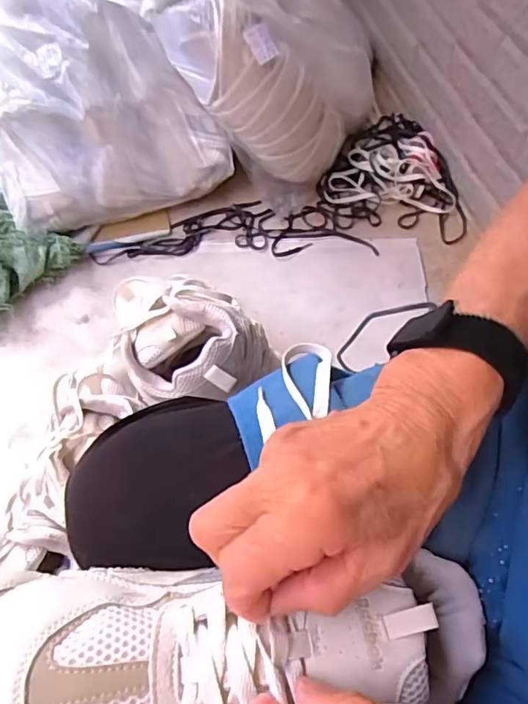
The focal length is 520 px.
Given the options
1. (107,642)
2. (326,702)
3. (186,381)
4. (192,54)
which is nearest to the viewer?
(326,702)

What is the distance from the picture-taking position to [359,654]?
218mm

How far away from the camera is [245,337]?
0.536 m

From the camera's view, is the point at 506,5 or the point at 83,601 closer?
the point at 83,601

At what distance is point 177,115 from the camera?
0.972 meters

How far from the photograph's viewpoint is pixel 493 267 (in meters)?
0.255

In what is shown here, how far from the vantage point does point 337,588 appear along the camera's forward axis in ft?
0.671

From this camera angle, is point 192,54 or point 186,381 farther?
point 192,54

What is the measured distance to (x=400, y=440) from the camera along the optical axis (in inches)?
8.24

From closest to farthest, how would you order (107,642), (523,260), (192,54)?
(107,642)
(523,260)
(192,54)

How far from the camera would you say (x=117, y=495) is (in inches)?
11.02

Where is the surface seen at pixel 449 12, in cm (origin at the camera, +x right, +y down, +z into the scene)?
(30.8, -55.5, 89.5)

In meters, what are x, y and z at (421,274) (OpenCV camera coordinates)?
(0.267, -0.126, 0.889)

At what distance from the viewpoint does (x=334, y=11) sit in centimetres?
104.2

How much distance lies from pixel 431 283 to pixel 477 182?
0.627ft

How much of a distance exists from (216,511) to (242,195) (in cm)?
90.0

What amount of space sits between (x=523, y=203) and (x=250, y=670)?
25.8 centimetres

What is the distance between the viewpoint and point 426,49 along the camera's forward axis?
3.254ft

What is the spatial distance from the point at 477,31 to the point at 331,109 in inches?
10.21

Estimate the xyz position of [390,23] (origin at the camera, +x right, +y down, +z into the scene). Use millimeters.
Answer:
(259, -661, 1108)

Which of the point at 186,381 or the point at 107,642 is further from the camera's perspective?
the point at 186,381

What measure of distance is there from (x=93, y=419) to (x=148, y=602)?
0.344 meters

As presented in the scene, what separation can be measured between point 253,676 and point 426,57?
1079 mm
